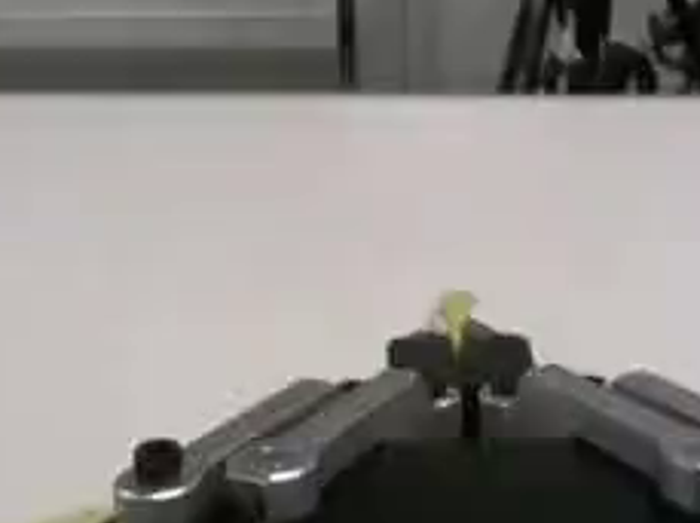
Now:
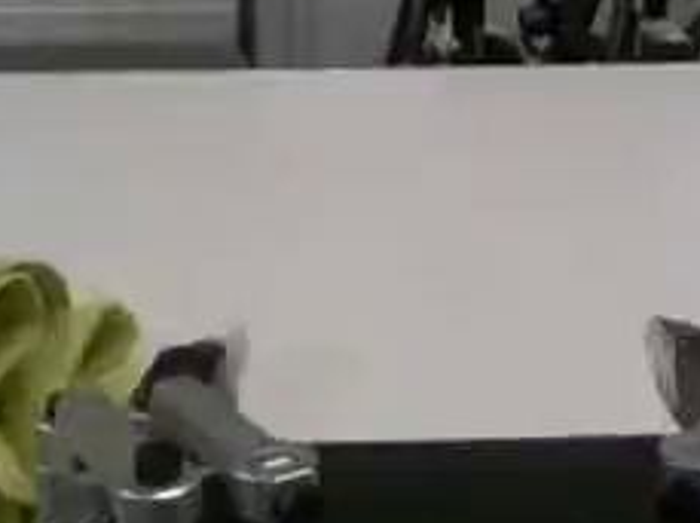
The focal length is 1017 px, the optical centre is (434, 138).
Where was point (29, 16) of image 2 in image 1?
[128, 19]
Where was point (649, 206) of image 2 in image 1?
out of view
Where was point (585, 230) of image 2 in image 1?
out of view
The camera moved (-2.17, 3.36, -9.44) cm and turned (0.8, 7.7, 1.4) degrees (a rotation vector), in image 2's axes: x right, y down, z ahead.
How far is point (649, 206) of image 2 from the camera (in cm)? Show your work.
Match in image 1: out of view, so can't triangulate
Estimated depth: about 52.6 cm
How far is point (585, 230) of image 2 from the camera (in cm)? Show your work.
Match in image 1: out of view, so can't triangulate
Estimated depth: about 49.9 cm
